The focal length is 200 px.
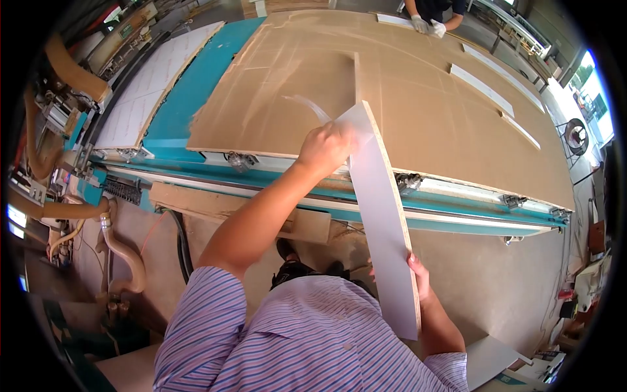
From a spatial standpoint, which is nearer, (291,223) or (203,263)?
(203,263)

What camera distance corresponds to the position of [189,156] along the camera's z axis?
2.806 feet

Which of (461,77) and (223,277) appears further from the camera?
(461,77)

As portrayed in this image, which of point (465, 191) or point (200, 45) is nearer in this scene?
point (465, 191)

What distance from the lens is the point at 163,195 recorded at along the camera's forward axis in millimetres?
1068

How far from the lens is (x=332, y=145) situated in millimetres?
337

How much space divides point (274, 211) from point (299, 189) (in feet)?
0.21

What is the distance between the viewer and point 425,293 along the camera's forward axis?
0.998ft

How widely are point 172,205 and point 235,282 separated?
1.09 meters

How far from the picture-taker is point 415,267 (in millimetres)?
295

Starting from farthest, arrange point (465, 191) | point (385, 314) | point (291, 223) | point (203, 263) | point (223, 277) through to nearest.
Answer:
point (291, 223) → point (465, 191) → point (385, 314) → point (203, 263) → point (223, 277)

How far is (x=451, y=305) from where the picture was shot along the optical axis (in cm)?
127.6

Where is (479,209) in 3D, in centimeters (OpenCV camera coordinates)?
(77.2, 9.0, 70.2)

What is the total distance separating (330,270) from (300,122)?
3.386 feet

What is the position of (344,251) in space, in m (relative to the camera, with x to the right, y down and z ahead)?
(0.199, 0.410, 1.291)

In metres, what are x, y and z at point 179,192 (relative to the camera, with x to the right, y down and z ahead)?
(-0.870, 0.016, 1.075)

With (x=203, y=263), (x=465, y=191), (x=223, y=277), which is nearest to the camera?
(x=223, y=277)

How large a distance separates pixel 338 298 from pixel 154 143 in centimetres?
107.9

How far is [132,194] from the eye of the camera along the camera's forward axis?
1.39 m

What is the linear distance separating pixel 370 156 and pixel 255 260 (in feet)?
0.87

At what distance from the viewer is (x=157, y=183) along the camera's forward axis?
1117mm

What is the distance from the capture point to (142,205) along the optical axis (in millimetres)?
1281

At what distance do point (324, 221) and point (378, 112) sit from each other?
591mm
